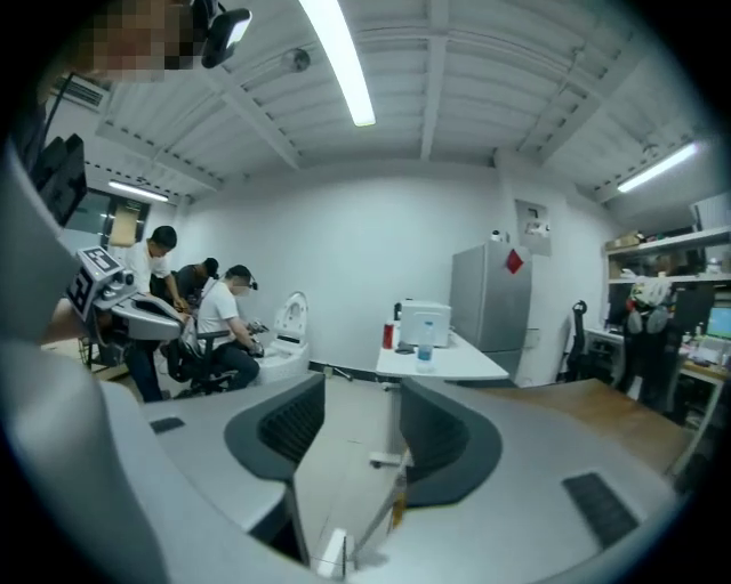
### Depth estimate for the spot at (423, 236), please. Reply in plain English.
That's 5.8 feet.

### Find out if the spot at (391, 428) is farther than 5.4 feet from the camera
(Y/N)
N

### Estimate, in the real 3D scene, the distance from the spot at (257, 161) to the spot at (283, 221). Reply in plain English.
Around 4.1 feet.

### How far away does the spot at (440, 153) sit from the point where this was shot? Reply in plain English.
That's 5.7 feet.

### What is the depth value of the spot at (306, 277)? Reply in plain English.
That's 6.7 feet.

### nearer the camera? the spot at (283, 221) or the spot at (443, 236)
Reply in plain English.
It looks like the spot at (443, 236) is nearer.

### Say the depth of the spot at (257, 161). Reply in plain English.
Roughly 6.8 feet from the viewpoint.

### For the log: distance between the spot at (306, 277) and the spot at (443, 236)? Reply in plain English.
Around 5.4 feet.

